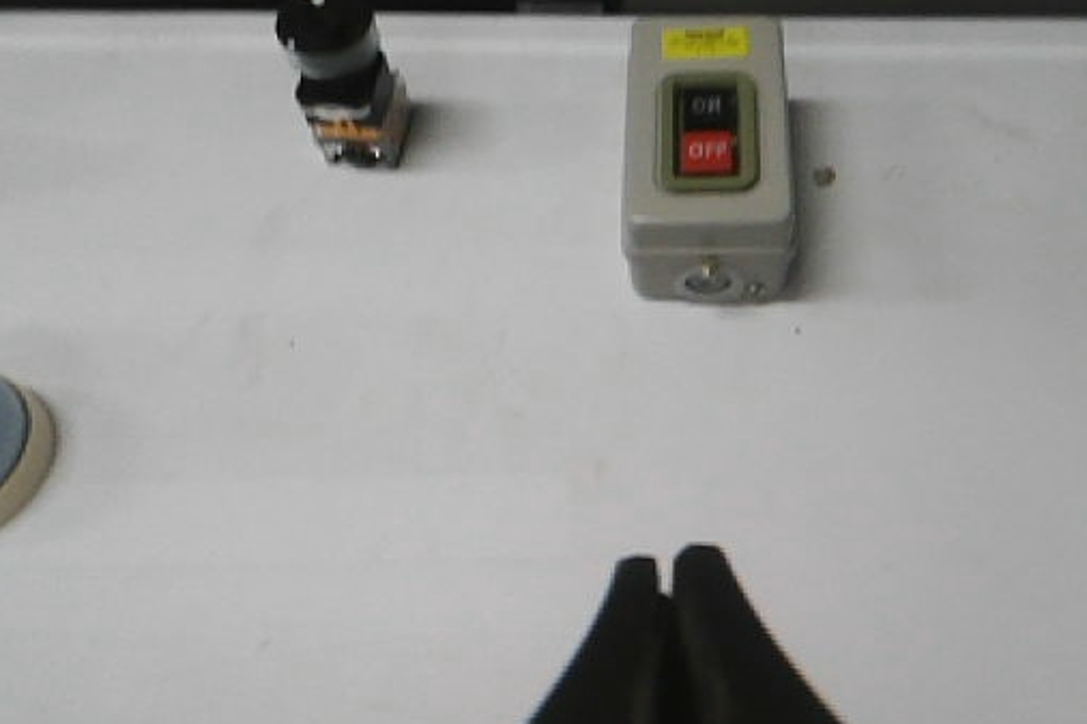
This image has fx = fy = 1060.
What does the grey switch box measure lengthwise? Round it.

Probably 4 inches.

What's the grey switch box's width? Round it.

roughly 2 inches

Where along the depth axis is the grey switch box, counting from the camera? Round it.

14 inches from the camera.

